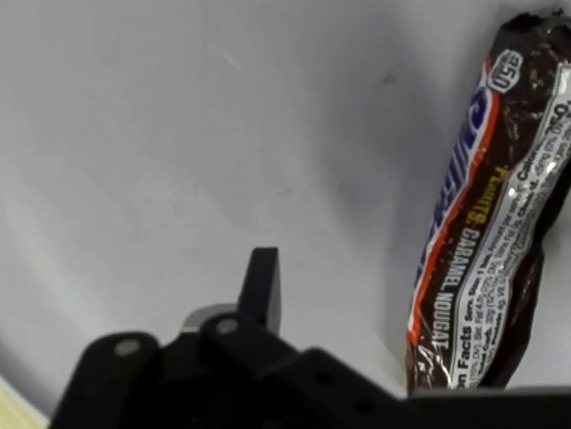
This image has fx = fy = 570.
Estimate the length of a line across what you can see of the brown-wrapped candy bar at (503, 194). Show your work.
Real size: about 3.3 cm
Endpoints: (446, 174), (557, 214)
Apparent size = sqrt((557 - 446)^2 + (214 - 174)^2) = 118 px
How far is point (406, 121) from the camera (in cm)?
17.6
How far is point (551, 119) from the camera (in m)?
0.145
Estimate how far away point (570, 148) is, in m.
0.149
